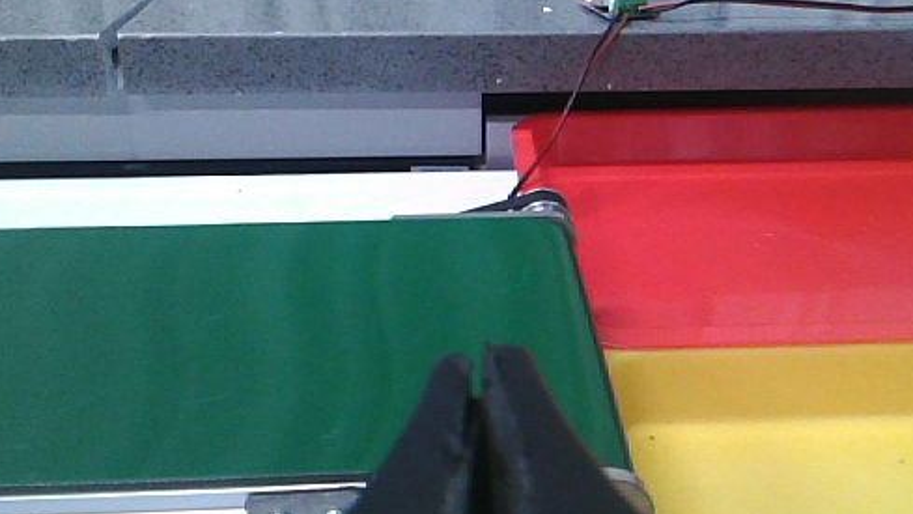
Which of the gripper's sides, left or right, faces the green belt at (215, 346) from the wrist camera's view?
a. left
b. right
a
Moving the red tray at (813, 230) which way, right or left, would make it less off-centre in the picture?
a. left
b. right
a
